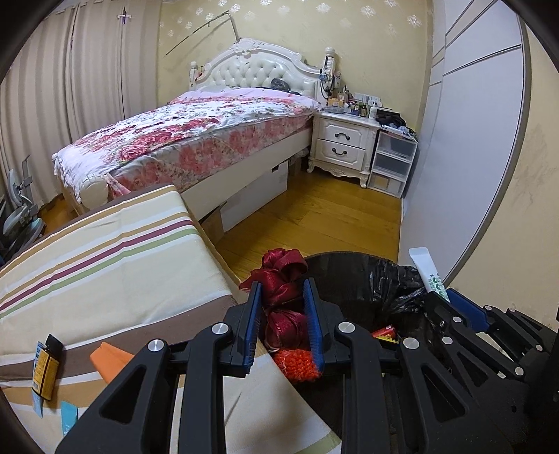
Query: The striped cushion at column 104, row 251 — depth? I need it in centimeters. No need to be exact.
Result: The depth is 20 cm.
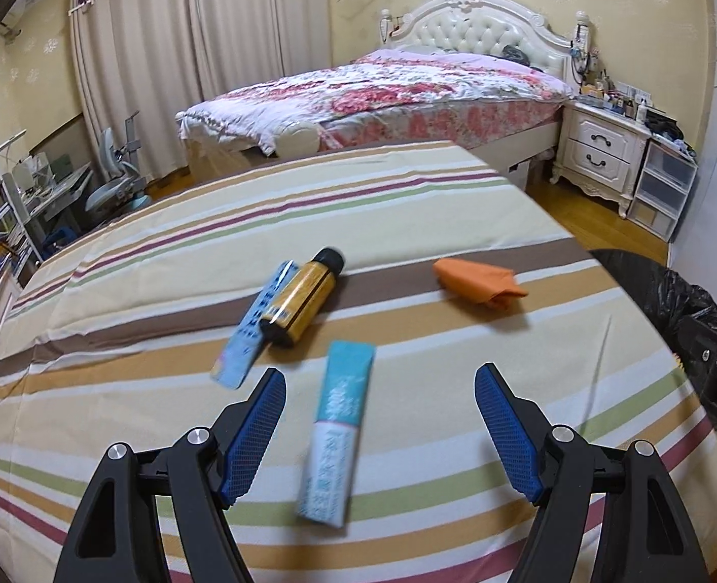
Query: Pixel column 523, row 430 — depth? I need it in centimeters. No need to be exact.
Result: The depth is 7 cm.
